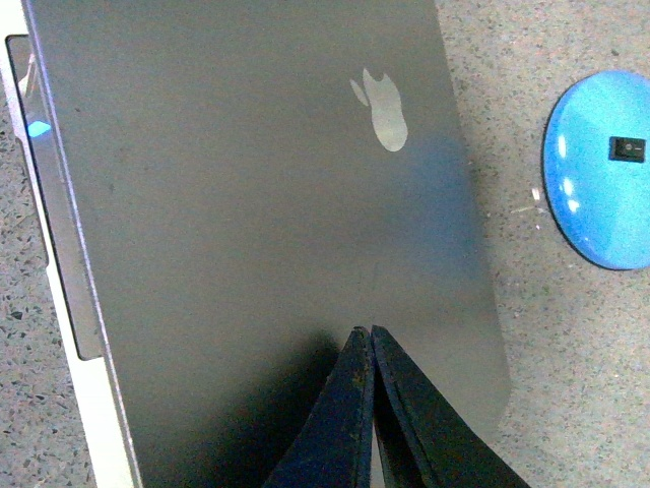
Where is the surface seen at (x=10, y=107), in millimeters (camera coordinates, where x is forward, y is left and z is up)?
(163, 128, 58)

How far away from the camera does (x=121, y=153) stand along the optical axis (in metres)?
0.070

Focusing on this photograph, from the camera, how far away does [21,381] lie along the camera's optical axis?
16.2 cm

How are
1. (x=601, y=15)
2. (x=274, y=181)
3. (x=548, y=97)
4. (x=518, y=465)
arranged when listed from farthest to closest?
(x=601, y=15)
(x=548, y=97)
(x=518, y=465)
(x=274, y=181)

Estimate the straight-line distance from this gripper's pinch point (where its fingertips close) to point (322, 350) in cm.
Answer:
0.9

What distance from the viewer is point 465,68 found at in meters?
0.249

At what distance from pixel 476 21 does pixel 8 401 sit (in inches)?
12.45

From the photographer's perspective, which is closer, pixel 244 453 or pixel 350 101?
pixel 244 453

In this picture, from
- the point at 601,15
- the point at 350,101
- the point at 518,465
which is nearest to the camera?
the point at 350,101

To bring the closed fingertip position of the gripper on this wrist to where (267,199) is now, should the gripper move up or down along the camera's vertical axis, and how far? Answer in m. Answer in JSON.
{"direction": "up", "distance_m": 0.034}

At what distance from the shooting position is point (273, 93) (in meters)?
0.097

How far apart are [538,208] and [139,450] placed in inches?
10.55

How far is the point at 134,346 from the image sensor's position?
6.7 cm

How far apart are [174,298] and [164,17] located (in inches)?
2.18

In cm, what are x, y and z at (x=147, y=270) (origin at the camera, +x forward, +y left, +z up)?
(7.1, 3.1, -0.4)

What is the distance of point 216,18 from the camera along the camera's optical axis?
8.8 centimetres

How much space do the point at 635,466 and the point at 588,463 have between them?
0.046m

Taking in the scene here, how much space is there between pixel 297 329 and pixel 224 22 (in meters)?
0.071

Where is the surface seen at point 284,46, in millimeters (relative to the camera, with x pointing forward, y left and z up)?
(102, 10, 52)

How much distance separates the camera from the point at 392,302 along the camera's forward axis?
0.126 meters

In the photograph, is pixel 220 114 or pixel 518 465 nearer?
pixel 220 114

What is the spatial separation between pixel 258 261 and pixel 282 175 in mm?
22

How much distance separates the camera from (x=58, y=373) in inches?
6.52

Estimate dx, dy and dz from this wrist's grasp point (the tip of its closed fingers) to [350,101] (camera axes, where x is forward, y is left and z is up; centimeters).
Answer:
(2.3, 0.0, 6.8)

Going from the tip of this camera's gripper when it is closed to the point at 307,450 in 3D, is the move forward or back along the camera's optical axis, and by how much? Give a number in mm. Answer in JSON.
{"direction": "back", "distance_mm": 39}

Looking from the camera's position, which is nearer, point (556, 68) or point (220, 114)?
point (220, 114)

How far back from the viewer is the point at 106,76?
7.0 cm
